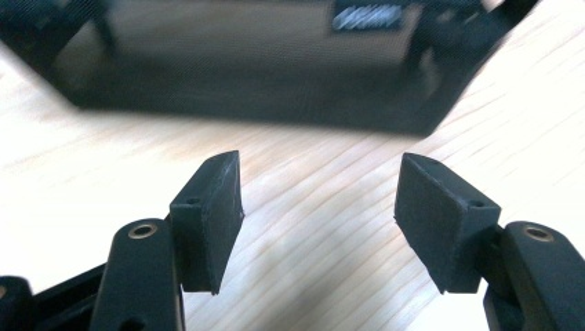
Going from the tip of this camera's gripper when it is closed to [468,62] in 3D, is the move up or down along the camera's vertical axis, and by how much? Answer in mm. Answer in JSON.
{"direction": "up", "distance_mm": 46}

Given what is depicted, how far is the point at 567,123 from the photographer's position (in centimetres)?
15.7

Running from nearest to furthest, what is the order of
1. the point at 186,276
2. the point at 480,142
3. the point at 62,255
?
the point at 186,276, the point at 62,255, the point at 480,142

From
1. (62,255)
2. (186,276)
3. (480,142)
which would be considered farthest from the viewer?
(480,142)

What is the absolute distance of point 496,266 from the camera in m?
0.063

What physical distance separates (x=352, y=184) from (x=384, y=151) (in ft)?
0.084

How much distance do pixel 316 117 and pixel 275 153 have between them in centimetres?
2.8

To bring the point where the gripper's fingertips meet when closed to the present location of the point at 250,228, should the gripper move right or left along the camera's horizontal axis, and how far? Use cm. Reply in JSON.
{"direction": "left", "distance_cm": 2.8}

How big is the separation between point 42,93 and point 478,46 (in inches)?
8.86

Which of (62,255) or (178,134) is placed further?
(178,134)

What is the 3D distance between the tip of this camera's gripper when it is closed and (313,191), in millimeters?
27

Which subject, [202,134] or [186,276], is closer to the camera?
[186,276]

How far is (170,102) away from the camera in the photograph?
15.7 centimetres

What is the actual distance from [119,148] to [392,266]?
14.4 centimetres

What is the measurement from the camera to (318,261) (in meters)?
0.123

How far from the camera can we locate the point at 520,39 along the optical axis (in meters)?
0.192

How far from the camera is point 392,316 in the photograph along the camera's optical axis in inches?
4.42

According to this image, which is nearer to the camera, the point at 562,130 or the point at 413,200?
the point at 413,200

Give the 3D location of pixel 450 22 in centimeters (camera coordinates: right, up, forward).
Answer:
(5.4, 4.9, 10.2)

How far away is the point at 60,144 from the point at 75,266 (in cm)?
7.0

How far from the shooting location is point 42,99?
0.173 metres

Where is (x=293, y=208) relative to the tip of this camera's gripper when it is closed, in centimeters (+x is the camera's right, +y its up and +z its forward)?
(-0.9, -1.2, 2.2)

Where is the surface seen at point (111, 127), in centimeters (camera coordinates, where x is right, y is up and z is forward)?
(-9.9, 2.1, 16.1)

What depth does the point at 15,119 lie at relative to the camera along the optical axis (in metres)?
0.166

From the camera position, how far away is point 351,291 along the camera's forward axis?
117mm

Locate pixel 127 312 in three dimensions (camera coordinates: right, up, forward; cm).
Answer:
(-2.5, -2.2, 4.4)

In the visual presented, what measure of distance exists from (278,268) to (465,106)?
0.133 metres
